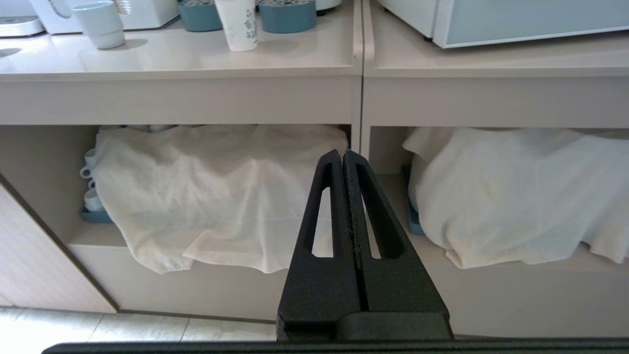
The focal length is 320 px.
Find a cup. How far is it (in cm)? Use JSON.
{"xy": [238, 24], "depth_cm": 54.3}
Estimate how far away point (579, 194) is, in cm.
68.7
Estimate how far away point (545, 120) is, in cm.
51.4
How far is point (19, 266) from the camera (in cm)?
96.9
